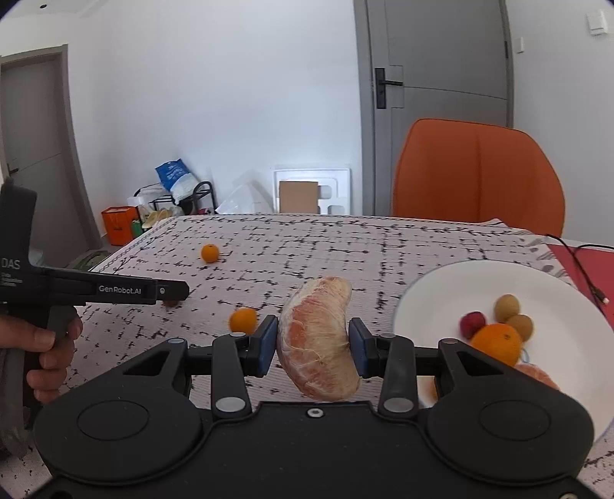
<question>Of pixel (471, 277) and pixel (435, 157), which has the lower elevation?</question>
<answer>Pixel (471, 277).</answer>
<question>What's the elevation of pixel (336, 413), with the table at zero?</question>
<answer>4.6 in.</answer>
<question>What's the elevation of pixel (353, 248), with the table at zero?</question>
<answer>0.0 in.</answer>
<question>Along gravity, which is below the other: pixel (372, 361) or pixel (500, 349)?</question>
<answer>Pixel (500, 349).</answer>
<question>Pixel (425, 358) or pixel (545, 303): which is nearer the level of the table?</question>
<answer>Pixel (545, 303).</answer>
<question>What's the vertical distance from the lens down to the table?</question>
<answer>6.8 in.</answer>
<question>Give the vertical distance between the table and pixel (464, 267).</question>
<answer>1.3 in.</answer>
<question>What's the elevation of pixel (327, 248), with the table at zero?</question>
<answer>0.0 in.</answer>
